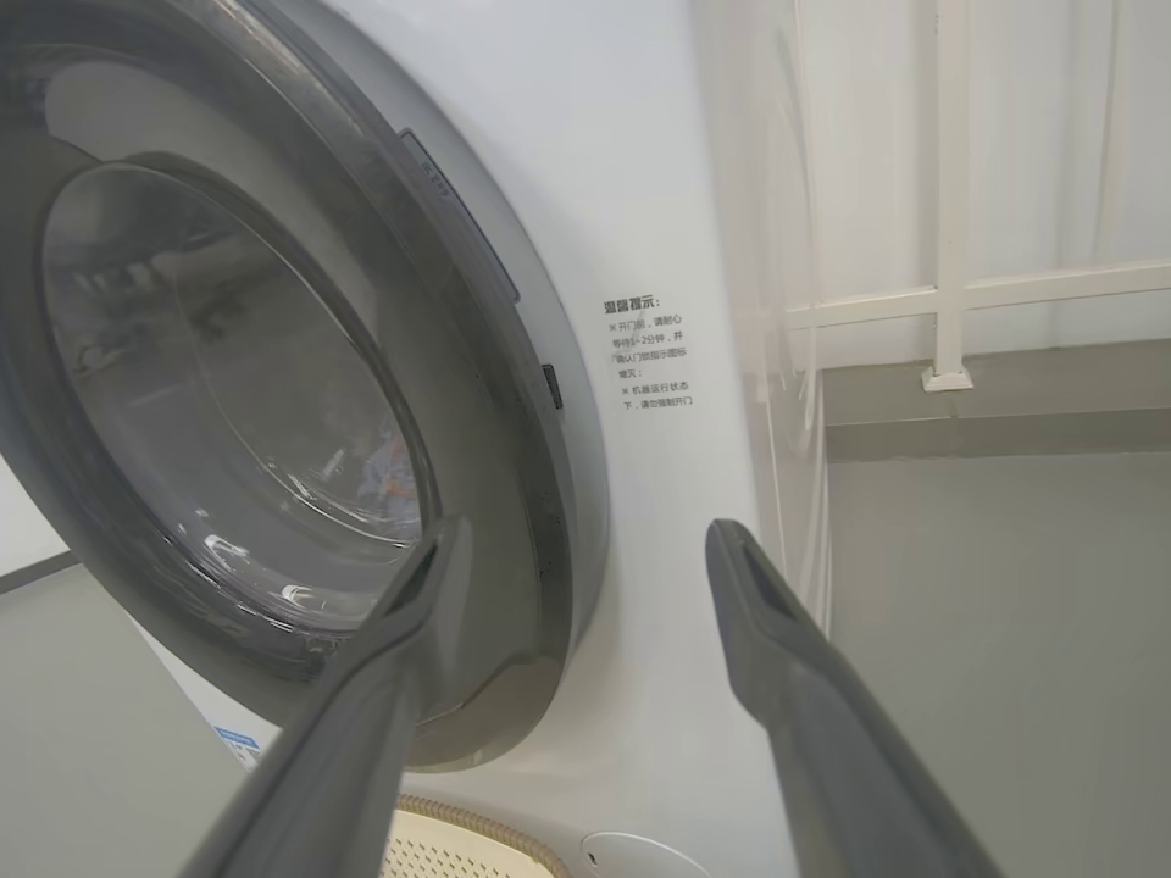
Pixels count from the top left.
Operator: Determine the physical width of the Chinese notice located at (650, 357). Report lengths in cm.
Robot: About 3.3 cm.
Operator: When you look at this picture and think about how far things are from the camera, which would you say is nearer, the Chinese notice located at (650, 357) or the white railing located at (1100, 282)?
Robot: The Chinese notice.
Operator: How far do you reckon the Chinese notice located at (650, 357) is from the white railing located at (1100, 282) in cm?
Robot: About 106.6 cm.
